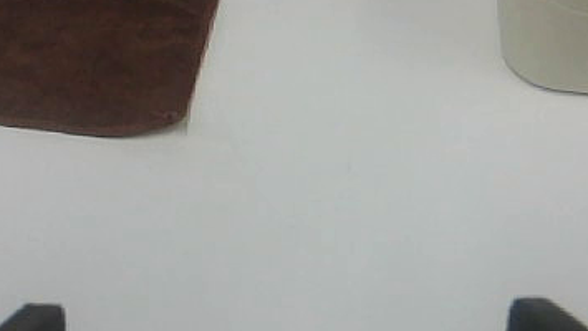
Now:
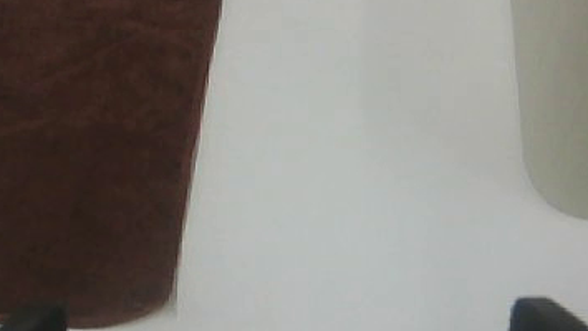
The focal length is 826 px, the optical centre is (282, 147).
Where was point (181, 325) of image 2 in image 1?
[192, 141]
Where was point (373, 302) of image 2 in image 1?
[365, 137]
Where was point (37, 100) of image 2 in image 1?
out of view
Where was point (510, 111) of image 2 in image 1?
[490, 14]
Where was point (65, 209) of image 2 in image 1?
[92, 50]
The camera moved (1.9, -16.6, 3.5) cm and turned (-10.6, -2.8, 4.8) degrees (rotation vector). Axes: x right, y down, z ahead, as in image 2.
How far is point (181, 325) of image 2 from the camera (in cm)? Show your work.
In image 1: (192, 141)
Lens distortion: small
Without the rotation = (192, 141) rotated by (10.6, 2.8, -4.8) degrees = (225, -7)
Parallax in y = -7 - 325 = -332 px
Pixels from centre = -7 - 147 = -154 px
Depth = (focal length × move down - pixels from centre × move ahead) / parallax = (826 × (-16.6) - (-154) × 3.5) / (-332) = (-13711.6 - (-539)) / (-332) = -13172.6 / (-332) = 39.7 cm
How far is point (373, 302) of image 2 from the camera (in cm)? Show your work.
In image 1: (365, 137)
Lens distortion: small
Without the rotation = (365, 137) rotated by (10.6, 2.8, -4.8) degrees = (401, -27)
Parallax in y = -27 - 302 = -329 px
Pixels from centre = -27 - 147 = -174 px
Depth = (focal length × move down - pixels from centre × move ahead) / parallax = (826 × (-16.6) - (-174) × 3.5) / (-329) = (-13711.6 - (-609)) / (-329) = -13102.6 / (-329) = 39.8 cm
